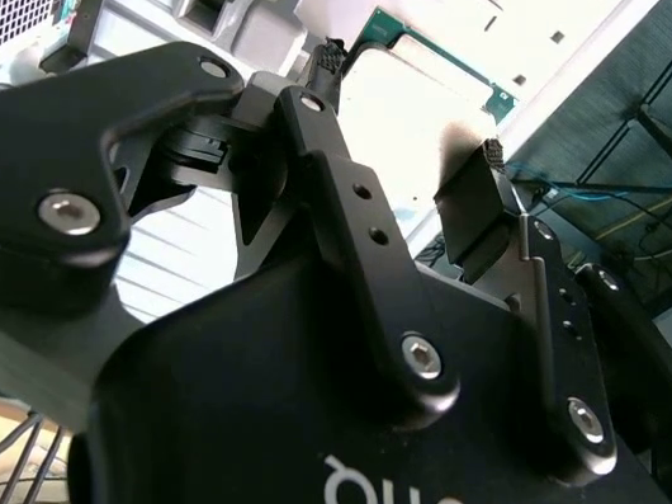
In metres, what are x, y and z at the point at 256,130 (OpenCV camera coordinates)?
(-0.017, -0.027, 0.110)

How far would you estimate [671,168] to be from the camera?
134.7 centimetres

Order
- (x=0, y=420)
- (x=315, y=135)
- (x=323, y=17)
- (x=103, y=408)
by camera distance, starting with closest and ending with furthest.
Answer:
1. (x=103, y=408)
2. (x=315, y=135)
3. (x=323, y=17)
4. (x=0, y=420)

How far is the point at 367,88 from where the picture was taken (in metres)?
0.136

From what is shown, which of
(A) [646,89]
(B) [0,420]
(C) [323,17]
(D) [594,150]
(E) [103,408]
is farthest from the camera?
(D) [594,150]

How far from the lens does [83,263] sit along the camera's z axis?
6.3 centimetres

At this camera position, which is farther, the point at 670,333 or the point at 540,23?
the point at 670,333

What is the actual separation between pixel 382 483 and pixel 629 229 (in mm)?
1691

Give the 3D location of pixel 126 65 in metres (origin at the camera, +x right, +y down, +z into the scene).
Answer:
(-0.039, -0.035, 0.094)

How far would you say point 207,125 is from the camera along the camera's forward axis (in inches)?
4.15

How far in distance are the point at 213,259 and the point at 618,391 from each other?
1.525ft

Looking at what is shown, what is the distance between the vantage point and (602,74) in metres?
1.211

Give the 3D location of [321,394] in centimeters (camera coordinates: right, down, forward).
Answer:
(-0.2, 1.9, 6.8)

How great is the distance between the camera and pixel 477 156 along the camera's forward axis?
15.1 centimetres

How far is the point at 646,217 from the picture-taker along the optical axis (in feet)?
4.817

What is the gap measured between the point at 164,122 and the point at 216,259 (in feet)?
1.483

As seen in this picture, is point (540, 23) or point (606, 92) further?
point (606, 92)

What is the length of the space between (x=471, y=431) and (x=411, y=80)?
0.095 metres

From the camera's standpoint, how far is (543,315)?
0.310ft

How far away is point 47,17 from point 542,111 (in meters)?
0.361

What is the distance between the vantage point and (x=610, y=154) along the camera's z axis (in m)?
1.332

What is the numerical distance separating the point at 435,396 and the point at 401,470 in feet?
0.034
